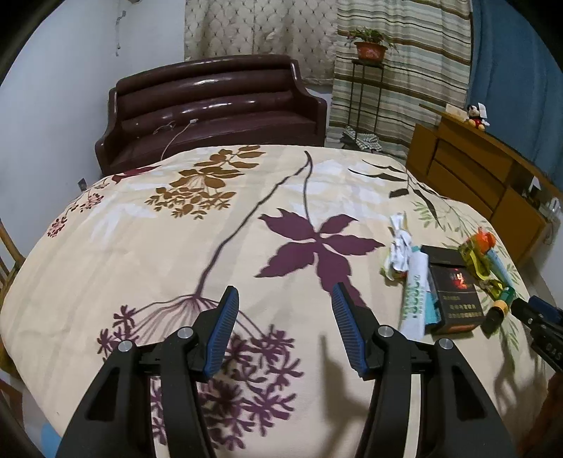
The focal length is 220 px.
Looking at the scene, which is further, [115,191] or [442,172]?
[442,172]

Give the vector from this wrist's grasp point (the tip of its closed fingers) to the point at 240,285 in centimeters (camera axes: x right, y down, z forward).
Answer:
(-3.7, 0.5, 4.3)

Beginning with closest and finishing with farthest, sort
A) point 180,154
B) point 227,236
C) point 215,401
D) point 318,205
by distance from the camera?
point 215,401 → point 227,236 → point 318,205 → point 180,154

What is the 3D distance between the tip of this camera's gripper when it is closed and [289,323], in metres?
0.035

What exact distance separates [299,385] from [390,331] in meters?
0.080

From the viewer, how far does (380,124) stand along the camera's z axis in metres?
1.785

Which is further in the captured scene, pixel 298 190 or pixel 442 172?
pixel 442 172

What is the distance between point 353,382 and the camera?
0.383ft

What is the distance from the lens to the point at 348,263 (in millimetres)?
193

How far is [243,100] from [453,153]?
1.806 m

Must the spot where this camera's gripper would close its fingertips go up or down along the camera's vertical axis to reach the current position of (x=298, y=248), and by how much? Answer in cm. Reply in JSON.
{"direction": "up", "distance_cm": 2.3}

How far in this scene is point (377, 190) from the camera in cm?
29.7

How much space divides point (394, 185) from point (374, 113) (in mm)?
1888

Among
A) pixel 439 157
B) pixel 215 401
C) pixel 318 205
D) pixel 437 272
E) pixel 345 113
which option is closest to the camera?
pixel 215 401

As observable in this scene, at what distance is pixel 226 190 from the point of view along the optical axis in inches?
11.16

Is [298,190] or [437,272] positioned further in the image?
[298,190]

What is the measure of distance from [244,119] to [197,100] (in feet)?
1.778

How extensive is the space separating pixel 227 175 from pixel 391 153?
7.182 feet

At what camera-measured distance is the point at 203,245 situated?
20.6cm

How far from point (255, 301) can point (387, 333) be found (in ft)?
0.363

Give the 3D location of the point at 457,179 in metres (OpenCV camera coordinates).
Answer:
(1.209, -0.398, 1.110)

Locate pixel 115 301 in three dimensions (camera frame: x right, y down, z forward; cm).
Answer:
(-15.5, 5.9, 14.6)

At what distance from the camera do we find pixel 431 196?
31.4 centimetres

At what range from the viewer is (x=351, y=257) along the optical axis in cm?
19.8

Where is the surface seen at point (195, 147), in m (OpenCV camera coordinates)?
(-0.625, -0.628, 1.329)

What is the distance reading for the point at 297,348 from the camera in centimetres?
13.7

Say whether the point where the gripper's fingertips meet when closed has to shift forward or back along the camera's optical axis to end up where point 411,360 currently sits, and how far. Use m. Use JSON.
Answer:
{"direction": "back", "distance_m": 0.069}
